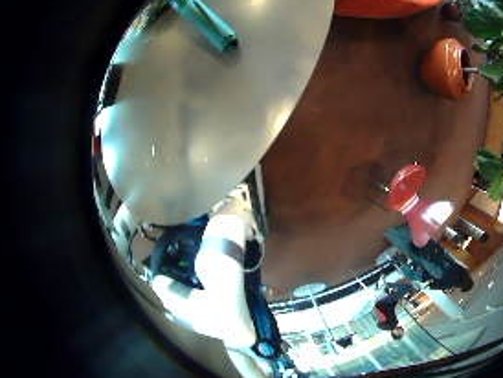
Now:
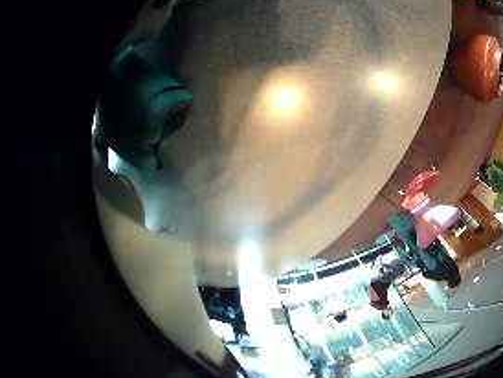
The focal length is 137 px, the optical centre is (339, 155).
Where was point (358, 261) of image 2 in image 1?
[361, 284]
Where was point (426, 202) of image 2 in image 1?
[416, 201]
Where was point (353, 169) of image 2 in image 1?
[286, 58]
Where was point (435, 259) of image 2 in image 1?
[441, 266]
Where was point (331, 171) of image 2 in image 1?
[278, 57]
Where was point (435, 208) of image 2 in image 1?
[429, 208]
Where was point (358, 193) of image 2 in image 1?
[291, 73]
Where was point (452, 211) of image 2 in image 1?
[445, 206]
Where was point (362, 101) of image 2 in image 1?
[287, 37]
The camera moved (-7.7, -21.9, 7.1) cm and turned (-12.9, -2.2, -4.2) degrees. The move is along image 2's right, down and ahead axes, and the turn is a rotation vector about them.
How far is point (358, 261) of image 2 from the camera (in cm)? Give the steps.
Same point in image 1: (361, 284)
Lens distortion: too large to triangulate
Depth by eye ~ 255.8 cm
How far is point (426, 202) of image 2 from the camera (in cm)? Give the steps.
Same point in image 1: (416, 201)
Lens distortion: too large to triangulate
Depth by eye ~ 113.2 cm
